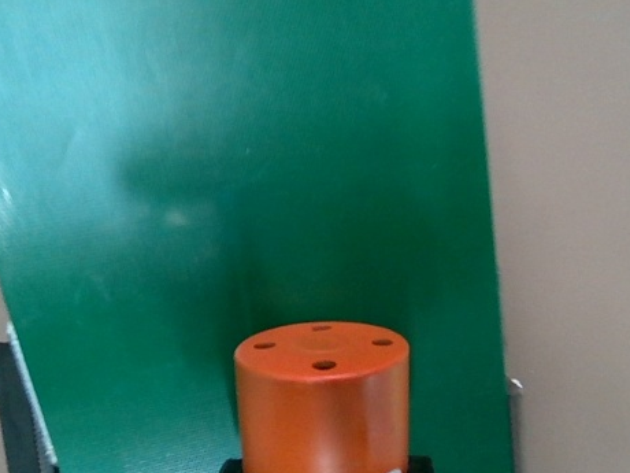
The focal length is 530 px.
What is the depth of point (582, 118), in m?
0.25
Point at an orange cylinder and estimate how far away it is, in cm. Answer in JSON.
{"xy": [322, 388], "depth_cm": 11.6}
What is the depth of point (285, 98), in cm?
15.3
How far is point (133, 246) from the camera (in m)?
0.15
